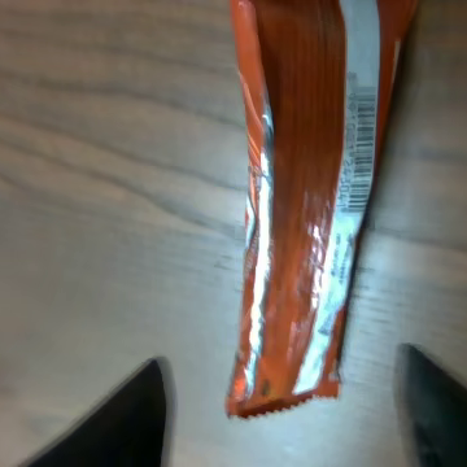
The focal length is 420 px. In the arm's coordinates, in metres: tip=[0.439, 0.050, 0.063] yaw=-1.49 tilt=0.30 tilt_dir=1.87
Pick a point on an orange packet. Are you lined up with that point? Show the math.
Orange packet: at (318, 46)
Where the gripper would land: (315, 275)
Offset right in the image ≈ 0.000 m
Offset up in the image ≈ 0.068 m
Image right, in the arm's axes = (cos(yaw), sin(yaw)) = (cos(-1.49), sin(-1.49)) = (0.081, -0.997)
Image up, in the arm's axes = (-sin(yaw), cos(yaw)) = (0.997, 0.081)
Move = offset right · image right + offset up · image up = 0.000 · (0.081, -0.997) + 0.068 · (0.997, 0.081) = (0.068, 0.006) m
Target = tip + move = (0.439, 0.050) + (0.068, 0.006) = (0.507, 0.056) m
Distance to move = √(0.068² + 0.006²) = 0.068 m
Lined up (within 0.02 m)? 0.068 ≥ 0.02, so no
